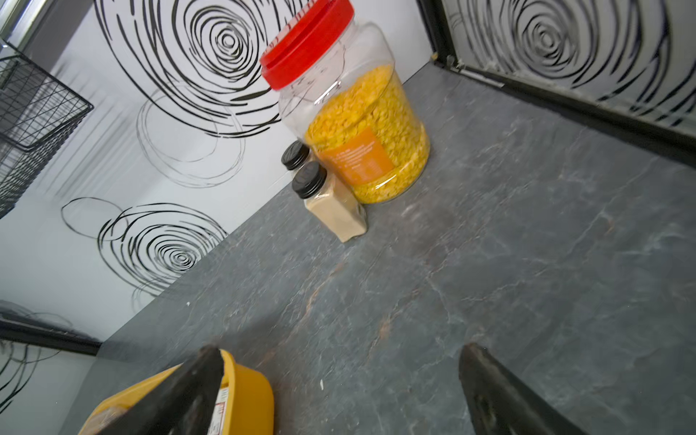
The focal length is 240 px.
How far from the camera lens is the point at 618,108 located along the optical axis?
262 mm

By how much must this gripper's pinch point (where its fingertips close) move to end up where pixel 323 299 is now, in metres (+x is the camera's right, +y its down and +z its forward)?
(-0.023, 0.046, 0.213)

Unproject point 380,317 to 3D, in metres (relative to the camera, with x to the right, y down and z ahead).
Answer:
(0.041, 0.096, 0.249)

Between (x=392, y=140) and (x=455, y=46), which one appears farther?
(x=455, y=46)

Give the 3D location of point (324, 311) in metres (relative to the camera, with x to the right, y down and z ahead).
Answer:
(-0.019, 0.107, 0.295)

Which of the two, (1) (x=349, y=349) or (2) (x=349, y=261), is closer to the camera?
(1) (x=349, y=349)

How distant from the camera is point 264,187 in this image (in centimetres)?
58.0

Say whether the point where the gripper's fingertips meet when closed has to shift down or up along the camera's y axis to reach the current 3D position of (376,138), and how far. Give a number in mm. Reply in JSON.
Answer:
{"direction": "up", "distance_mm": 129}

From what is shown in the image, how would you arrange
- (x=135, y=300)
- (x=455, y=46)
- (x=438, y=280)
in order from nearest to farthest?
(x=438, y=280), (x=455, y=46), (x=135, y=300)

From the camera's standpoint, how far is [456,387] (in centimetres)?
18.4

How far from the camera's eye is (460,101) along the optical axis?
1.130 ft

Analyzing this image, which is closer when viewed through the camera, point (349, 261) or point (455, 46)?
point (349, 261)

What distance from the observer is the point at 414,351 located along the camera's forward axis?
0.214 meters

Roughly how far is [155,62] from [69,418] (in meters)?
0.780

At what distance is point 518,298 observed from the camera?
0.623 ft

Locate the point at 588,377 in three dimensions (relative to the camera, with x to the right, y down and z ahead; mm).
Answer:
(152, 92, 149)

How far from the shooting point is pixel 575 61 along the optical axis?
0.894ft

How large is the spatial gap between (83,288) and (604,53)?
3.586ft

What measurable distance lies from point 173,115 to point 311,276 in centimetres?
39.5

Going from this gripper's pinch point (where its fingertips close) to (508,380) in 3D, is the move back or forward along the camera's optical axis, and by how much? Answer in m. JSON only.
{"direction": "back", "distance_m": 0.023}

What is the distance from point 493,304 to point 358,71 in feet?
0.743

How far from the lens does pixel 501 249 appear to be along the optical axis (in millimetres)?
215

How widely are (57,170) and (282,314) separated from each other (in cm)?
53.9

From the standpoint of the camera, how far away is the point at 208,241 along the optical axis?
0.638 m

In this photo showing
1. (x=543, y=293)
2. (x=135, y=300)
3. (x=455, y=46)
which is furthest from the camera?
(x=135, y=300)

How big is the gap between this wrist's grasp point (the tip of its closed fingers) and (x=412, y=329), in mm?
152

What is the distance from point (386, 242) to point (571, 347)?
0.569 ft
